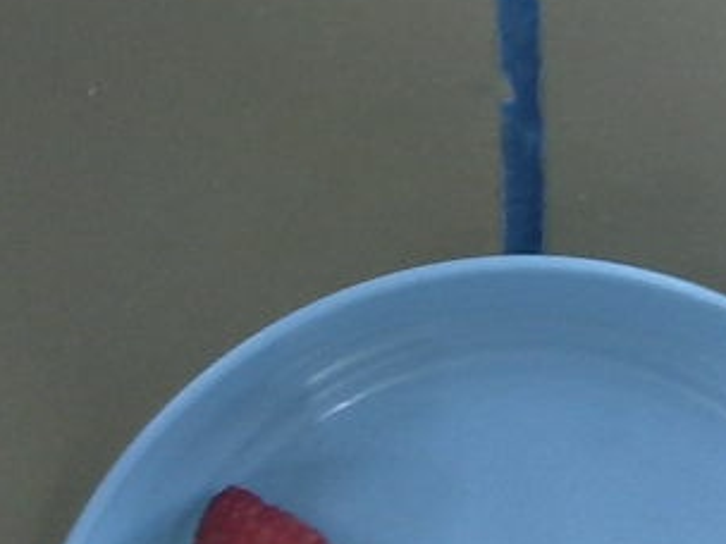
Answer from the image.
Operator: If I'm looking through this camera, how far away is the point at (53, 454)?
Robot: about 26.0 cm
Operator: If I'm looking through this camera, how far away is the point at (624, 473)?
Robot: about 23.5 cm
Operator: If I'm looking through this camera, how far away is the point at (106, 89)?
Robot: about 25.9 cm
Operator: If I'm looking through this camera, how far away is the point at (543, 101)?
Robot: about 24.2 cm
